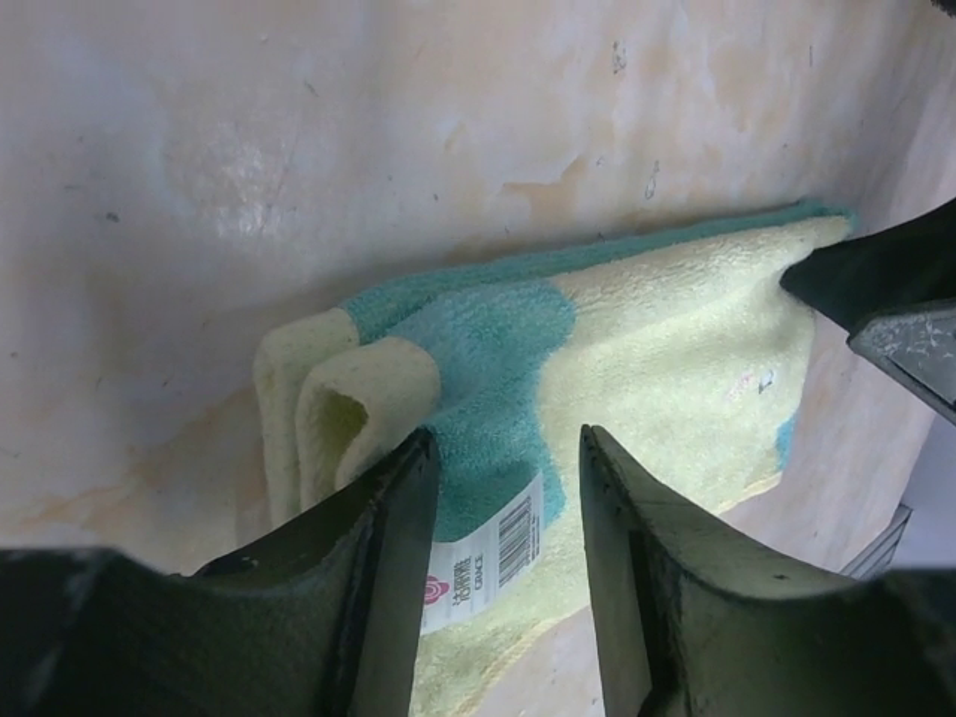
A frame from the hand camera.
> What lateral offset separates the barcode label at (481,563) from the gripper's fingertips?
0.5 cm left.
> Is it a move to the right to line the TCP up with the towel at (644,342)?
Yes.
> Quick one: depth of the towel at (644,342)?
18.8 cm.
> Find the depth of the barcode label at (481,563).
15.4 cm.
